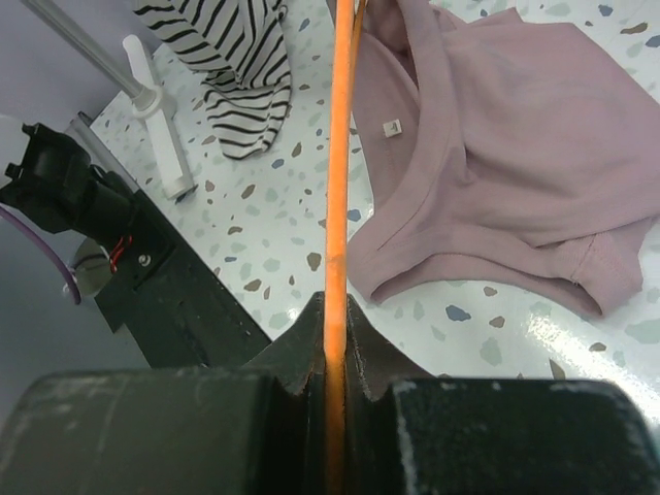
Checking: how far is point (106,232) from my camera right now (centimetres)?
I'd say 47.2 cm.
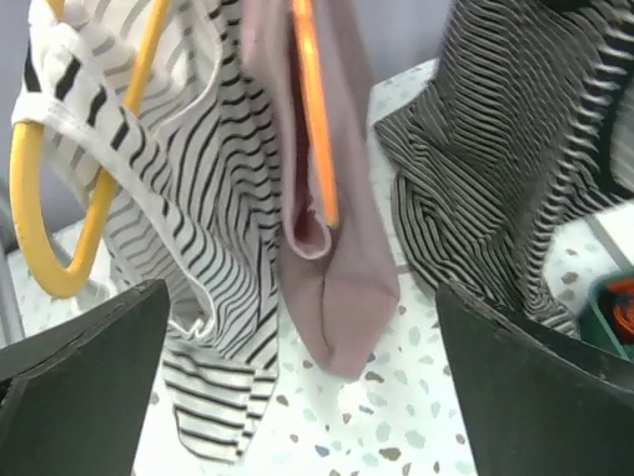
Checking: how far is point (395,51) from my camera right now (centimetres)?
I'd say 74.7 cm.
